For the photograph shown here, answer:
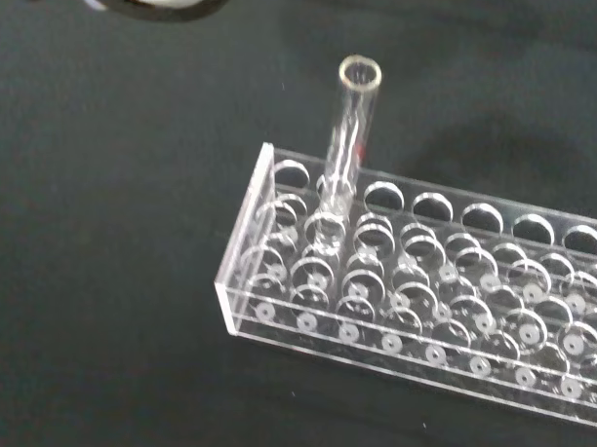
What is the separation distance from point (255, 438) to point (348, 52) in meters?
0.268

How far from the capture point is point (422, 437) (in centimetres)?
30.6

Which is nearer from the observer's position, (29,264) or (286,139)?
(29,264)

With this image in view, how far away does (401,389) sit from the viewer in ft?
1.040

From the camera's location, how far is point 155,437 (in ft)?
0.993

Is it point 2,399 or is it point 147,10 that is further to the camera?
point 147,10

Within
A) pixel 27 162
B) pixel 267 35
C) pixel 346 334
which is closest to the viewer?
pixel 346 334

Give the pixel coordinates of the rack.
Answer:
(421, 302)

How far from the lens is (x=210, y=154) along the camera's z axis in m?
0.382

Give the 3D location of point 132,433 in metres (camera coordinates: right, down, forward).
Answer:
(-0.084, 0.107, 0.303)

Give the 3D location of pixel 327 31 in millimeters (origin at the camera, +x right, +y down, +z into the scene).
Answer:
(21, -140, 434)

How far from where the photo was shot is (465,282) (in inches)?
13.18

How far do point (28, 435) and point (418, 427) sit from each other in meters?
0.197

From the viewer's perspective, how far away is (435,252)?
339mm

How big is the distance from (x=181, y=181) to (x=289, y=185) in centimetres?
8.3

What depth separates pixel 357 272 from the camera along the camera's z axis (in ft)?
1.093

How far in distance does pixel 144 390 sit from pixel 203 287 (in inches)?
2.47

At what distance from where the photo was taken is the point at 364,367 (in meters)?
0.321
